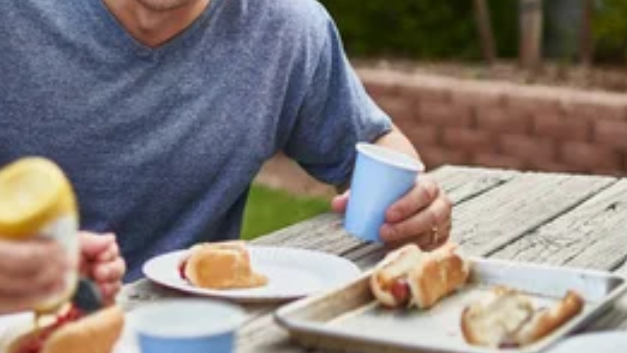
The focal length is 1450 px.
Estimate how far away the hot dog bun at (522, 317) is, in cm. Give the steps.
Endpoints: (461, 312), (582, 311)
Real size: about 15.0 cm
Size in the image = sqrt((582 - 461)^2 + (312 - 311)^2) = 121 px
Depth = focal length * real size / size in the image = 1450 * 15.0 / 121 = 179.8 cm
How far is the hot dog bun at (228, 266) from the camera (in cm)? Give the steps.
Endpoints: (184, 279), (264, 275)
Real size: about 11.4 cm
Size in the image = sqrt((264 - 184)^2 + (279 - 275)^2) = 80 px
Depth = focal length * real size / size in the image = 1450 * 11.4 / 80 = 206.6 cm
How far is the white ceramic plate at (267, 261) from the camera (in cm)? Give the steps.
Endpoints: (142, 271), (361, 271)
Real size: about 32.4 cm
Size in the image = 361 - 142 = 219 px
Depth = focal length * real size / size in the image = 1450 * 32.4 / 219 = 214.5 cm
